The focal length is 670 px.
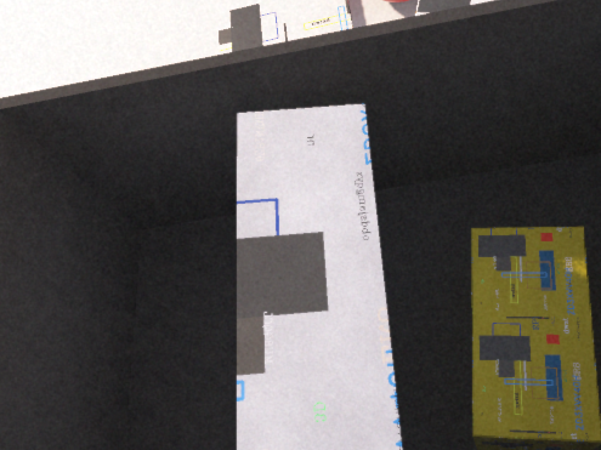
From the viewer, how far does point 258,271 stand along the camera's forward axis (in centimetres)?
30.4

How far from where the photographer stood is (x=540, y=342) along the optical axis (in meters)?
0.346

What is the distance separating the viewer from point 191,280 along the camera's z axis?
19.74 inches

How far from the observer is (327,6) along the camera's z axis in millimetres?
567

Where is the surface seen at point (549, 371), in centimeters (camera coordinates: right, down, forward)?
(12.8, 7.6, 34.0)

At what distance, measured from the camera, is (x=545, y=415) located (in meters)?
0.332

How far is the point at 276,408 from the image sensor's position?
0.278m

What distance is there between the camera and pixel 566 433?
1.070 ft

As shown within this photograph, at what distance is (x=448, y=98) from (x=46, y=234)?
250 millimetres

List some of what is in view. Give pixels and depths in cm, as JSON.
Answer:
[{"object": "box", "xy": [533, 343], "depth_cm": 34.7}]

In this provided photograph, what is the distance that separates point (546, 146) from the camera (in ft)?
1.454

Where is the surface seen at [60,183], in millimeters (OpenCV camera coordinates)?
(-149, -26, 434)
